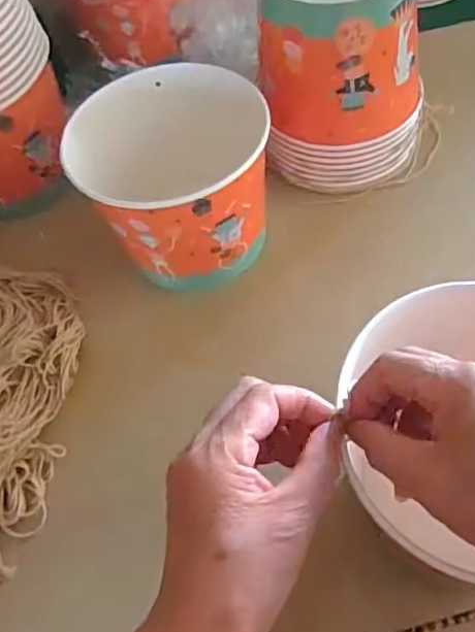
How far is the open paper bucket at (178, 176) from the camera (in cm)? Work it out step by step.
Edges: (172, 63), (172, 290)
True size ≈ 18.8 cm
Apparent size = 290 − 63 = 227 px
Focal length ≈ 590 px
Depth = focal length × true size ÷ apparent size = 590 × 18.8 ÷ 227 = 48.9 cm
